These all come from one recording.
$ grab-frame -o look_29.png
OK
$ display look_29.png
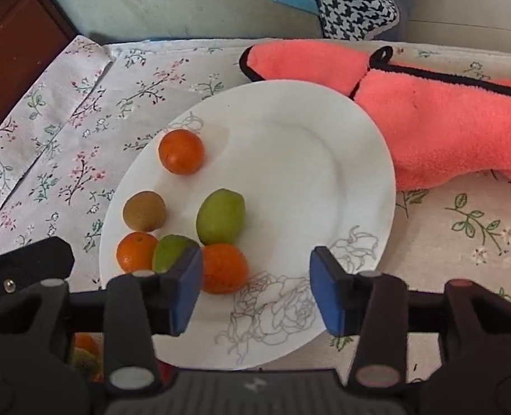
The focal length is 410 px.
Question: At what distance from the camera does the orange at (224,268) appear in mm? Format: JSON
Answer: {"value_mm": 229}

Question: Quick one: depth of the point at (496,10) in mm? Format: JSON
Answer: {"value_mm": 711}

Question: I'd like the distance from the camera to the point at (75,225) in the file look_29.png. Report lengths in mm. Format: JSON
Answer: {"value_mm": 329}

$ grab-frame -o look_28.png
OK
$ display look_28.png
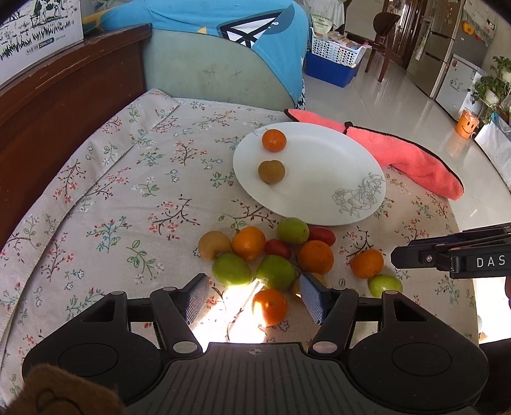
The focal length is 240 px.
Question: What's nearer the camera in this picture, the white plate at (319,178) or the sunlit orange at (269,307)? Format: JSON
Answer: {"value": "sunlit orange"}

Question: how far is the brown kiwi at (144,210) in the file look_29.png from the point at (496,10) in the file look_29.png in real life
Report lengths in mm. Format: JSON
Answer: {"value_mm": 845}

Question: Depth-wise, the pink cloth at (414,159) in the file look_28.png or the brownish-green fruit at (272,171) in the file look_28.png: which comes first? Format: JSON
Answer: {"value": "brownish-green fruit"}

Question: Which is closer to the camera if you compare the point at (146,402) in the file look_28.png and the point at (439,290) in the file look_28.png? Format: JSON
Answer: {"value": "point at (146,402) in the file look_28.png"}

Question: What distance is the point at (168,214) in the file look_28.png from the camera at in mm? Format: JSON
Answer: {"value_mm": 246}

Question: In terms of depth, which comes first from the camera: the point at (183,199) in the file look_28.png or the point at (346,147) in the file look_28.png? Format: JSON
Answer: {"value": "point at (183,199) in the file look_28.png"}

